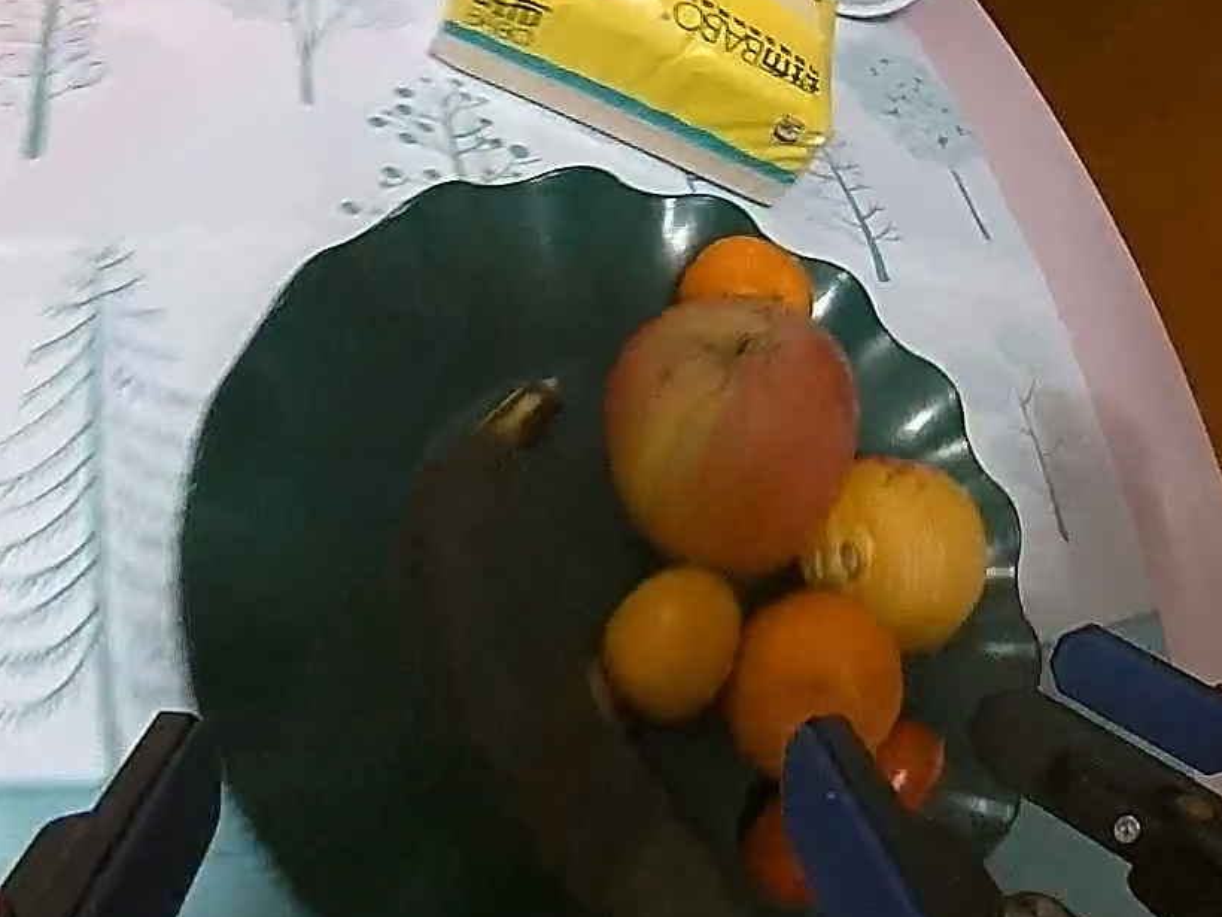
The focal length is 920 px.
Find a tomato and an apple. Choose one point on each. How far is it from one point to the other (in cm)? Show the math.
Tomato: pixel (912, 756), depth ≈ 21.2 cm
Apple: pixel (730, 406), depth ≈ 20.1 cm
Gap across the image ≈ 10.3 cm
Depth gap = 21.2 − 20.1 = 1.1 cm
Distance = √(gap across the image² + depth gap²) = √(10.3² + 1.1²) = 10.4 cm
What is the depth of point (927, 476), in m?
0.22
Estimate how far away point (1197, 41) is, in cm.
120.1
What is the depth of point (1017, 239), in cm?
36.7
